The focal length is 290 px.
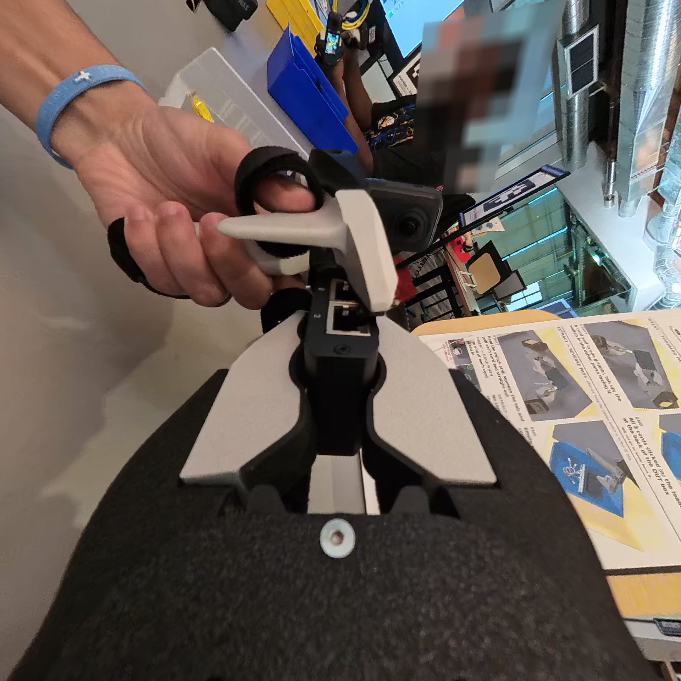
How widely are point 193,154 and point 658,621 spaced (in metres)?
5.68

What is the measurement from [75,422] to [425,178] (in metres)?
1.24

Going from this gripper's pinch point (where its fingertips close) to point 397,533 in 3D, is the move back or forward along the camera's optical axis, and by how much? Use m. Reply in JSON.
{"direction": "back", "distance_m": 0.093}

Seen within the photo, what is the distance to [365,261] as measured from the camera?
8.9 cm

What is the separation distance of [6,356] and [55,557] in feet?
0.41

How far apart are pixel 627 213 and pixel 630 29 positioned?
8.183 feet

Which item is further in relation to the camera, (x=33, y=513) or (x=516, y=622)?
(x=33, y=513)

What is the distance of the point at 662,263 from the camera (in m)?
3.75

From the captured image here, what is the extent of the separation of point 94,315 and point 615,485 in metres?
0.53

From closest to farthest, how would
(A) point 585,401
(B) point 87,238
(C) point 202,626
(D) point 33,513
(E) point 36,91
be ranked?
(C) point 202,626, (E) point 36,91, (D) point 33,513, (B) point 87,238, (A) point 585,401

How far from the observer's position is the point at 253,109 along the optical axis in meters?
0.37

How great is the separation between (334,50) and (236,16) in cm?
41.2

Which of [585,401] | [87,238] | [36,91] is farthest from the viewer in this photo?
[585,401]

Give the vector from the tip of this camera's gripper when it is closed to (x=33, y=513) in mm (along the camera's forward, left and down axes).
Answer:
(21, 176, 110)

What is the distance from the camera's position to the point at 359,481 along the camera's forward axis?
405 mm

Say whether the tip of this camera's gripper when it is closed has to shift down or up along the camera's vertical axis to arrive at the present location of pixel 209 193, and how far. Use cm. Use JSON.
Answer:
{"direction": "up", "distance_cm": 6.9}

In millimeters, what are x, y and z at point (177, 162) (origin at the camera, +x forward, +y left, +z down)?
(146, 83, -91)

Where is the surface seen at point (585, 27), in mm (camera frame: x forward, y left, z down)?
(3517, -3010, -3858)

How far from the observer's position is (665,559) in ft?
0.90

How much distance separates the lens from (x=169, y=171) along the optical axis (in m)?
0.15

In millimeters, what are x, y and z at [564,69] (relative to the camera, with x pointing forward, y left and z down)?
(3765, -2952, -3569)

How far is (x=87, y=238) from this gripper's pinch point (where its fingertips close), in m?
0.25

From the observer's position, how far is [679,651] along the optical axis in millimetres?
3282

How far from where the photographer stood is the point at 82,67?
14.5 cm

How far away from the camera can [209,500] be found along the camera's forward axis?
5.8cm

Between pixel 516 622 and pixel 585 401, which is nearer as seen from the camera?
pixel 516 622

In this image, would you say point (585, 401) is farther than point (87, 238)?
Yes
